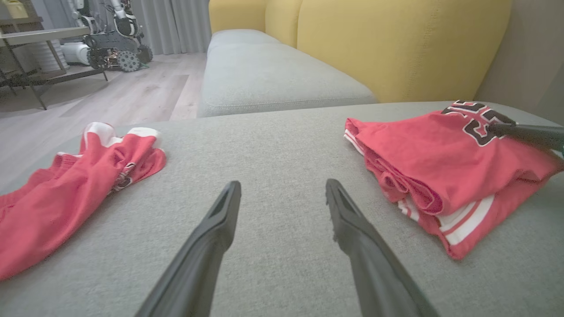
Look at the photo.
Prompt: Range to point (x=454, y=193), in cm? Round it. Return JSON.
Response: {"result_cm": 20}

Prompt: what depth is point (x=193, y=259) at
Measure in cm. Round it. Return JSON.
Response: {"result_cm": 6}

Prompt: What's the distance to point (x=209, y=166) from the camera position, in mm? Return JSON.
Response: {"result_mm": 274}

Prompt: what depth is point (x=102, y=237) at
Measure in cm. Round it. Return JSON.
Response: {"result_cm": 19}

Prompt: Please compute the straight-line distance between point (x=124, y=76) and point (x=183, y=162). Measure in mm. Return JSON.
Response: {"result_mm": 2467}

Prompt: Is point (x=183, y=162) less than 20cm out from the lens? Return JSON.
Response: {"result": false}

